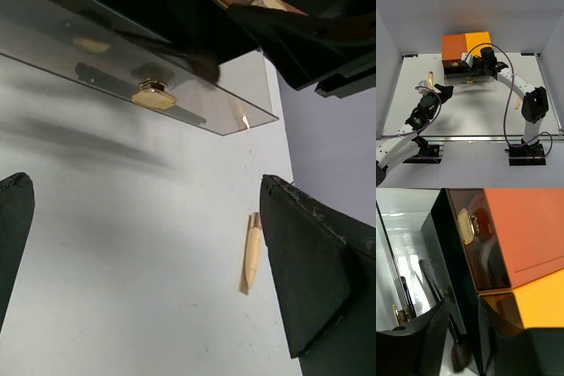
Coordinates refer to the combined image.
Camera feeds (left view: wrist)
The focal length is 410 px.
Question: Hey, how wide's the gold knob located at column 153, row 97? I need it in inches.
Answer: The gold knob located at column 153, row 97 measures 1.3 inches across.

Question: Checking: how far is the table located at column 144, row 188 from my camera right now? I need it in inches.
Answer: The distance from the camera to the table located at column 144, row 188 is 18.9 inches.

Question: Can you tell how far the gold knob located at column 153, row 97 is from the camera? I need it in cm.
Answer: In camera coordinates, the gold knob located at column 153, row 97 has a depth of 33.4 centimeters.

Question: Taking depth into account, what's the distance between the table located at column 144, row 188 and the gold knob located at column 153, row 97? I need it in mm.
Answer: The estimated distance from the gold knob located at column 153, row 97 to the table located at column 144, row 188 is 175 millimeters.

